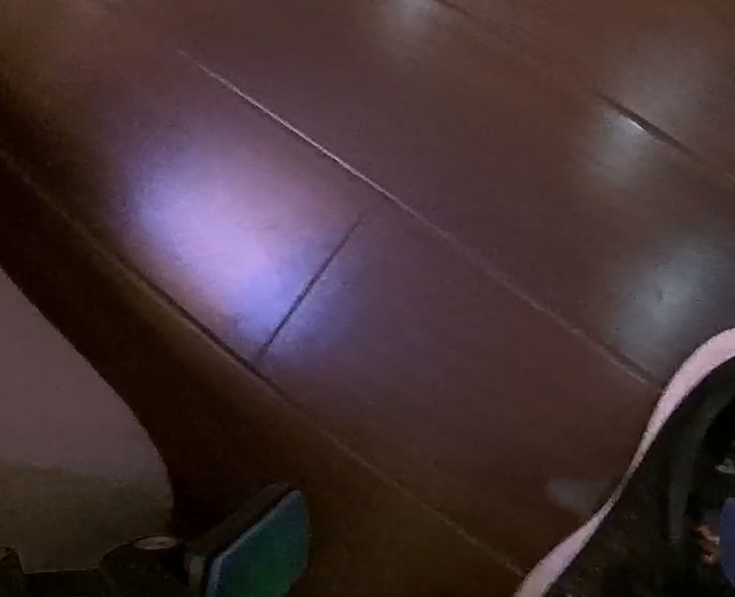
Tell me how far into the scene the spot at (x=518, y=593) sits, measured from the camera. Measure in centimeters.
37.8 cm

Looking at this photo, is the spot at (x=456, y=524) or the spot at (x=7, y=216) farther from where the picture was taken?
the spot at (x=7, y=216)

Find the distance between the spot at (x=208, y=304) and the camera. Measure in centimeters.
43.8 cm

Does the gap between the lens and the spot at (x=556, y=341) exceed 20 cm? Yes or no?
yes

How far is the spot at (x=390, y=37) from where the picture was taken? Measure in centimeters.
44.3 cm

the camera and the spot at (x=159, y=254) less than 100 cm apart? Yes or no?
yes

